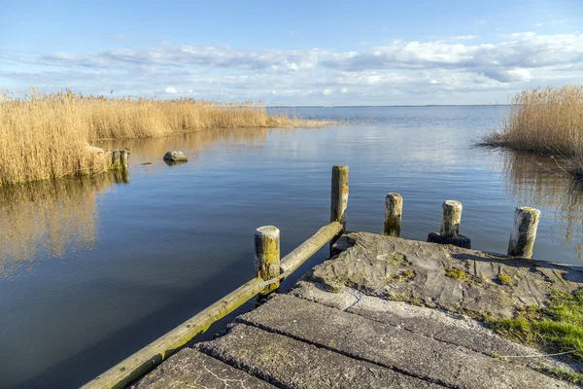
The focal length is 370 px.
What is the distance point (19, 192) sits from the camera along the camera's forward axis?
35.5 feet

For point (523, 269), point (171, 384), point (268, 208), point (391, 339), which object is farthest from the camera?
point (268, 208)

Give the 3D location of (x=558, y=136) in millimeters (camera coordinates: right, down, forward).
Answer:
(11677, -2531, 16078)

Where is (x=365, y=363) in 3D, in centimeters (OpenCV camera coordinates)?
(62, 140, 306)

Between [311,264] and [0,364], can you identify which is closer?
[0,364]

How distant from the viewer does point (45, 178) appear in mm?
12062

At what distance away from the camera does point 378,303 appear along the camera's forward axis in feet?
13.5

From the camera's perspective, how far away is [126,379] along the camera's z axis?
293 cm

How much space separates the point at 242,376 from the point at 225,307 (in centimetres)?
112

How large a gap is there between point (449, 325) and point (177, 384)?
2619 millimetres

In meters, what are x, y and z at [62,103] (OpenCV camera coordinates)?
(-8.53, -3.39, 13.70)

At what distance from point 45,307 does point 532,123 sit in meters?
20.5

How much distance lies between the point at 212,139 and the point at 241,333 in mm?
22952

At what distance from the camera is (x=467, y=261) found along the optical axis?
5.19 metres

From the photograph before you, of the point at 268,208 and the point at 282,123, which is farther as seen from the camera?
the point at 282,123

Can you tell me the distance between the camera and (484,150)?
66.8ft

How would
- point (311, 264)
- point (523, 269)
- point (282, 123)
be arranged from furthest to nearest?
point (282, 123), point (311, 264), point (523, 269)

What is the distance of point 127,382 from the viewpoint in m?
2.94

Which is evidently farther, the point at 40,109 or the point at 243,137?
the point at 243,137

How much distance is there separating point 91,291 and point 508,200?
1046cm

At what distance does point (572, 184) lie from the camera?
1179 centimetres

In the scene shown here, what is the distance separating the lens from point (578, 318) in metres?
3.75

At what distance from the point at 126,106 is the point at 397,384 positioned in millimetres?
25213
